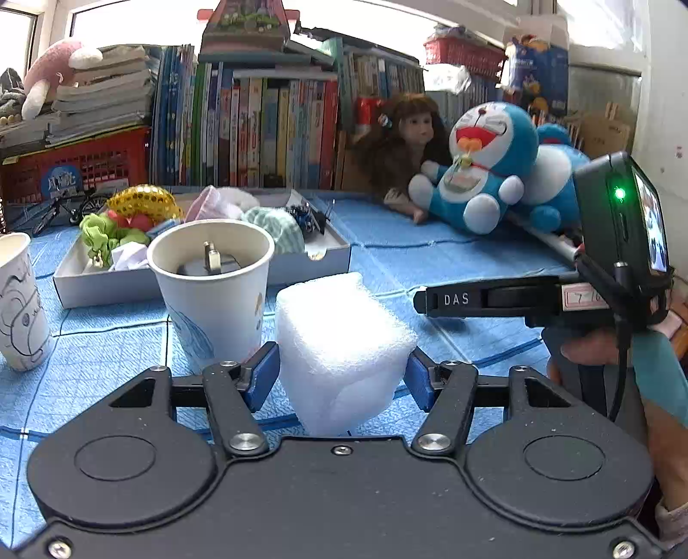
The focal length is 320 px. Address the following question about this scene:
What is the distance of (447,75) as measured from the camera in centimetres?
57.8

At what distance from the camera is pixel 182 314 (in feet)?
0.528

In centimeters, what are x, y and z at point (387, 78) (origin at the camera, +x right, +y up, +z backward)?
(10.0, 42.9, -62.0)

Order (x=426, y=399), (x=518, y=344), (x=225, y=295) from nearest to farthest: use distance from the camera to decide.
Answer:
(x=426, y=399) → (x=225, y=295) → (x=518, y=344)

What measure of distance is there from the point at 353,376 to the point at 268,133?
584mm

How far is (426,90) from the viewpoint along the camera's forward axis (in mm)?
655

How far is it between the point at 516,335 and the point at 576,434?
0.252 meters

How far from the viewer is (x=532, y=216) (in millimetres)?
466

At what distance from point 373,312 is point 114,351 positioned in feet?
0.664

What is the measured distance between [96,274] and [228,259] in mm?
142

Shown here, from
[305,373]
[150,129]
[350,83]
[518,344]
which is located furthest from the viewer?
[350,83]

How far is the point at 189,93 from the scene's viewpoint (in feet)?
1.524

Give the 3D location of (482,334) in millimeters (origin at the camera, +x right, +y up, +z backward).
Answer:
(129, -58, -271)

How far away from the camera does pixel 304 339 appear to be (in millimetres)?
122

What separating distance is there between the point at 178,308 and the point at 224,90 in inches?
20.12

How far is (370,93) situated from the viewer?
622 millimetres

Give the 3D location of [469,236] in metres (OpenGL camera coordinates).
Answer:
(0.206, 0.056, -0.489)

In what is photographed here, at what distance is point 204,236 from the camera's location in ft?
0.665

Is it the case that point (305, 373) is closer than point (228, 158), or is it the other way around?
point (305, 373)

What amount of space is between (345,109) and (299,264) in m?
0.437

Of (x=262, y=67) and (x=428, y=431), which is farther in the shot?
(x=262, y=67)

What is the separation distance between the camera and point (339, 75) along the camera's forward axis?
563mm

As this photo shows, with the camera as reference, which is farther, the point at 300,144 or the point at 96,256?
the point at 300,144
